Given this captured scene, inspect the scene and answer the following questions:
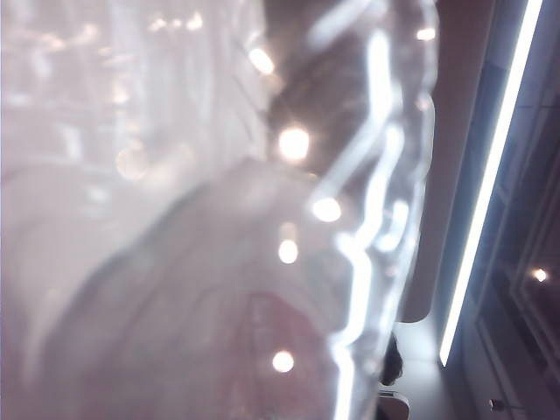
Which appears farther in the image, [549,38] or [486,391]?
[486,391]

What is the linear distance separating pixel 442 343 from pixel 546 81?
2496 mm

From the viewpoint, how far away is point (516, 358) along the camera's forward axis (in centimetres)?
346.9

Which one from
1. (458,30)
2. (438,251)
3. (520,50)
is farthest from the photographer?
(520,50)

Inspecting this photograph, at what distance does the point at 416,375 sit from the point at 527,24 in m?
3.173

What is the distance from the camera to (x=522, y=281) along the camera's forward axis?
140.25 inches

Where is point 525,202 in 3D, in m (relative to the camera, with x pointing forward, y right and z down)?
(3.538, 2.126, -0.055)

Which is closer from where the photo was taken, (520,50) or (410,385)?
(520,50)

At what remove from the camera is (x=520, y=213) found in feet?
11.793

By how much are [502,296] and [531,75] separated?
196.6 centimetres

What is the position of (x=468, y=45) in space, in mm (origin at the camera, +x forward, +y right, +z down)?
(475, 218, -195)

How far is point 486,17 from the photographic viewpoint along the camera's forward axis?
461 millimetres

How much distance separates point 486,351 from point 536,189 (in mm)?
1529

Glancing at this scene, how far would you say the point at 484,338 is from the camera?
3.676 meters

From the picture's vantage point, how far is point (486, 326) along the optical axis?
369.1cm

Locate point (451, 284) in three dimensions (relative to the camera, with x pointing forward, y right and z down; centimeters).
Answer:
(368.6, 154.0, 70.2)

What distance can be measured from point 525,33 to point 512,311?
2341 mm

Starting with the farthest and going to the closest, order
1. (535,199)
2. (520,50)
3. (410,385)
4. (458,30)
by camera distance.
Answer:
(410,385) > (535,199) > (520,50) > (458,30)

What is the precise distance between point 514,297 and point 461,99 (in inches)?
148.00

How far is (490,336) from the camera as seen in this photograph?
3.644 m

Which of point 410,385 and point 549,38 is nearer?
point 549,38

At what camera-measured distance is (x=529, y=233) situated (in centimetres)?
350.1

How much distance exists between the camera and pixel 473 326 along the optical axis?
12.796 ft
